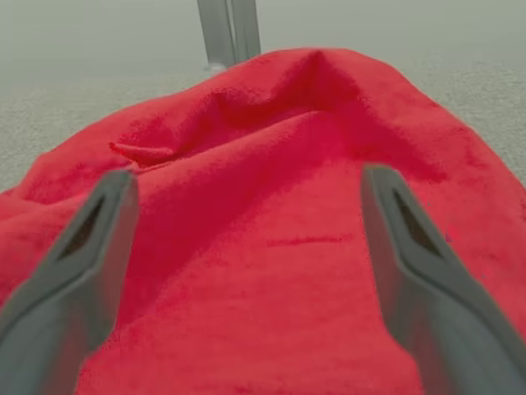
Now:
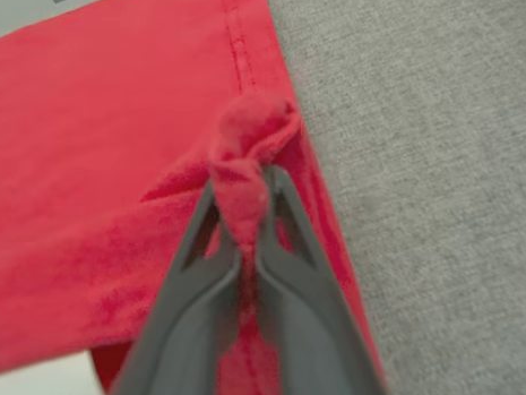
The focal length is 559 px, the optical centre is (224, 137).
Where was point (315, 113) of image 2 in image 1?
hidden
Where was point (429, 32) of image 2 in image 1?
out of view
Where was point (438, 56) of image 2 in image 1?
out of view
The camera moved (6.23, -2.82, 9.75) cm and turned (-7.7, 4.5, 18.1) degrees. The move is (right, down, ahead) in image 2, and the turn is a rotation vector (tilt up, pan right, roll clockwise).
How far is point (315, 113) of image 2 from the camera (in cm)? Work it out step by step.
Match in image 1: hidden, so can't triangulate
Estimated depth ≈ 17.3 cm
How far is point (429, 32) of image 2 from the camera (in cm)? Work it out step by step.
Match in image 1: out of view, so can't triangulate
Estimated depth ≈ 18.4 cm
